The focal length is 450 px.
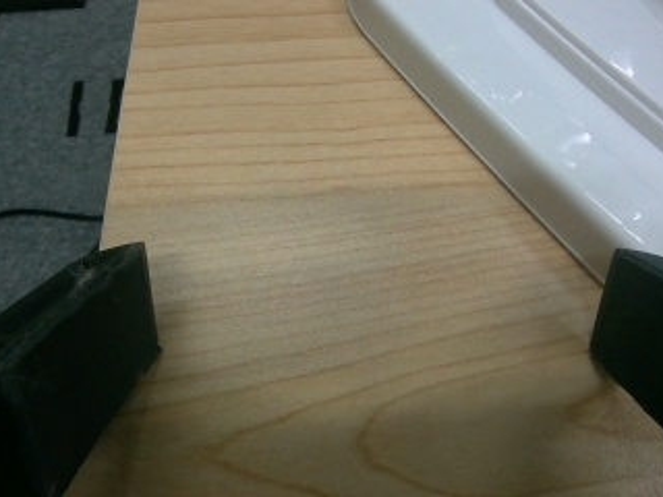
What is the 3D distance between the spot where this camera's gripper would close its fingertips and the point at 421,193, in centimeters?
2.5

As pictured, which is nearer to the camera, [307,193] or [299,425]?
[299,425]

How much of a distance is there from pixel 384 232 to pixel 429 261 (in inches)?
0.51

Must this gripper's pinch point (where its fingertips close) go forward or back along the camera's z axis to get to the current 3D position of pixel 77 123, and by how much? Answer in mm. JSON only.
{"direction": "forward", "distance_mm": 776}

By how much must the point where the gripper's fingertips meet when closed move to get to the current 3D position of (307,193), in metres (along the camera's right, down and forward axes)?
(-0.016, -0.022, 0.002)

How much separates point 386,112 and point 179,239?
0.065 m

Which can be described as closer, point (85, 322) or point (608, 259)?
point (85, 322)

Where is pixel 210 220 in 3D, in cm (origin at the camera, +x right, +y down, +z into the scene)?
(-3.0, -0.7, 11.2)

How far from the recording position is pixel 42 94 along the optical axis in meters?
0.921

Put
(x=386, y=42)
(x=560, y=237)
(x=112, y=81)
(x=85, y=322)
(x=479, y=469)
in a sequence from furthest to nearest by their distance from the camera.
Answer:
(x=112, y=81)
(x=386, y=42)
(x=560, y=237)
(x=479, y=469)
(x=85, y=322)

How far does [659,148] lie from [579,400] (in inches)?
2.78

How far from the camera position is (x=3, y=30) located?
999 mm

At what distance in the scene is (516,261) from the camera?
10.7 centimetres

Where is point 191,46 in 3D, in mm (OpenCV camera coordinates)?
(-43, -61, 136)

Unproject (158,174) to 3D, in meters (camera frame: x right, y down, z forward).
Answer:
(-0.045, -0.019, 0.117)

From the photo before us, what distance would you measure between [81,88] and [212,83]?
3.193 ft

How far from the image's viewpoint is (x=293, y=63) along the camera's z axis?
13.3 cm

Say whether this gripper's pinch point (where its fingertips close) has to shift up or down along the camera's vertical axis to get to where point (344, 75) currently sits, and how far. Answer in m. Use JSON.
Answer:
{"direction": "up", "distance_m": 0.058}

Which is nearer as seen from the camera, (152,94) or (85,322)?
(85,322)

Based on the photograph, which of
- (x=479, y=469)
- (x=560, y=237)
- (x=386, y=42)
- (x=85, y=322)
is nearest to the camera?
(x=85, y=322)

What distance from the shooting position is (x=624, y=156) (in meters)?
0.110

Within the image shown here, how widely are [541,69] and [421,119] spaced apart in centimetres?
3.4

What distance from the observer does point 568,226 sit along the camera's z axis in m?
0.107

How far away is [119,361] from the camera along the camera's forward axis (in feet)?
0.240

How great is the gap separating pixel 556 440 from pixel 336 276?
0.057 meters

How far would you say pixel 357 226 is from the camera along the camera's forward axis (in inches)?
4.38

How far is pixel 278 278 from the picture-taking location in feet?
0.347
